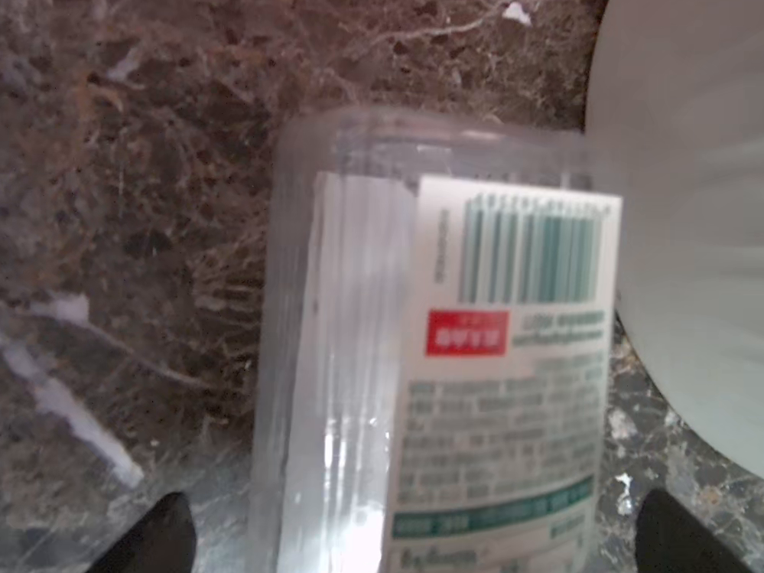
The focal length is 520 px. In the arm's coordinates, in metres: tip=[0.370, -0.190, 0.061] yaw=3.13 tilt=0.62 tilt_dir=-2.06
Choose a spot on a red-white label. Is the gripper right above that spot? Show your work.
Red-white label: at (463, 330)
Where the gripper would land: (406, 522)
Gap right in the image ~ 0.001 m
Gap up in the image ~ 0.035 m
Image right, in the arm's axes = (cos(yaw), sin(yaw)) = (cos(3.13), sin(3.13)) = (-1.000, 0.012)
Image up, in the arm's axes = (-sin(yaw), cos(yaw)) = (-0.012, -1.000)
Move = gap right * image right + gap up * image up = 0.001 * (-1.000, 0.012) + 0.035 * (-0.012, -1.000) = (-0.001, -0.035) m
New position = tip + move = (0.370, -0.190) + (-0.001, -0.035) = (0.369, -0.225) m
Length of the move = sqrt((-0.001)**2 + (-0.035)**2) = 0.035 m
Lined up (within 0.02 m)? 0.035 >= 0.02, so no
